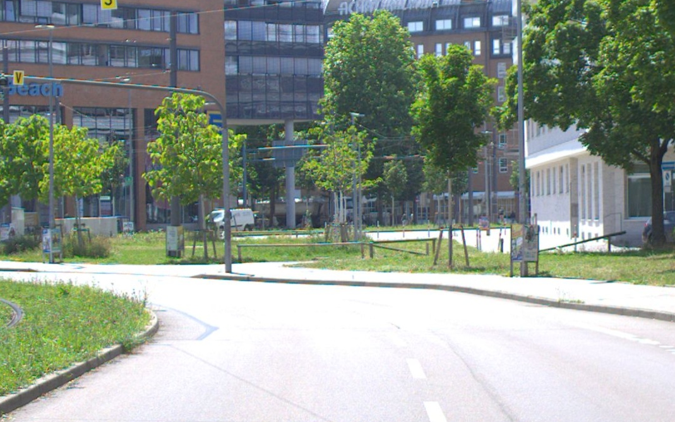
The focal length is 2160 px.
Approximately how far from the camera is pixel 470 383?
69.3ft

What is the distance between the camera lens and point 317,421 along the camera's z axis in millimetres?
16932

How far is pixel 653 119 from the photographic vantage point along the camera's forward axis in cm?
6119

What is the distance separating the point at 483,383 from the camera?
21.2 m

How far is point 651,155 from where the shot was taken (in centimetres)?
7239

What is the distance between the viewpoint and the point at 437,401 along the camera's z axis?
18957 mm

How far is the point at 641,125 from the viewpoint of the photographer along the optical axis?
2420 inches

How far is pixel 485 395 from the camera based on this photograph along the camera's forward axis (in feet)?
64.6

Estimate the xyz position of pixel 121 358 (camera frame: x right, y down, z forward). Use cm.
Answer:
(-228, 155, 2287)

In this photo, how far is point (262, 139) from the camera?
77.2 meters

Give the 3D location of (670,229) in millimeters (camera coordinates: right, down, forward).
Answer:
(11053, 616, 71816)
